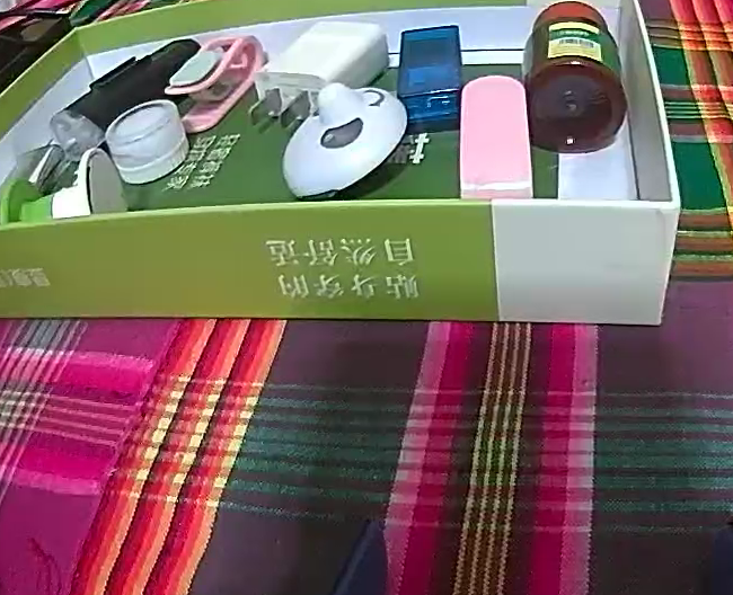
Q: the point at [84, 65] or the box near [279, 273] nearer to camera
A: The box near [279, 273]
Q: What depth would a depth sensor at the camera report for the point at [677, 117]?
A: 20.6 cm
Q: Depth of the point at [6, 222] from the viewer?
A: 18.2 cm
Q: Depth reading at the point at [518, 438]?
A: 13.5 cm
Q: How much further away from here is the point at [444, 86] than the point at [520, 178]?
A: 4.9 cm
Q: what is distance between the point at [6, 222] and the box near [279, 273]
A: 9.1 cm
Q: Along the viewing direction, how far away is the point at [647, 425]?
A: 13.0 cm
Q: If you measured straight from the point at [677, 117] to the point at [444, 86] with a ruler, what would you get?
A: 7.7 cm
